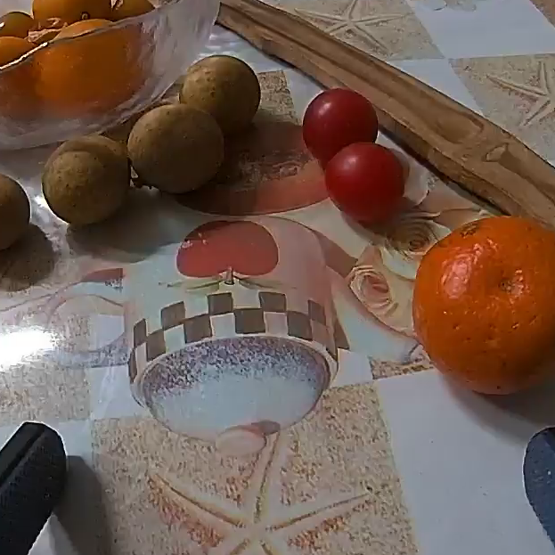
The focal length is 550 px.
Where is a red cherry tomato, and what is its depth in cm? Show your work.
Location: (338, 118)
Edge pixels: (303, 138), (370, 105)
Size in pixels = √((370 − 303)² + (138 − 105)²) = 75 px
Real size ≈ 2.2 cm
Depth = focal length × real size ÷ size in pixels = 550 × 2.2 ÷ 75 = 16.1 cm
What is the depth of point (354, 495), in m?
0.107
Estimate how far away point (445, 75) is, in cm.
19.5
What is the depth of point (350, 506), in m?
0.106
